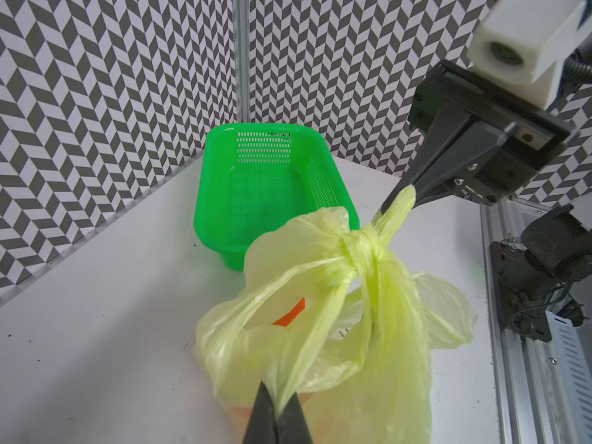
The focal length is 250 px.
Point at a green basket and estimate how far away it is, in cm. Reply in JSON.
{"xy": [271, 178], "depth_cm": 61.1}
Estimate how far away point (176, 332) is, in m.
0.372
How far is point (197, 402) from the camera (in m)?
0.317
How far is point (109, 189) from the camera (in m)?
0.499
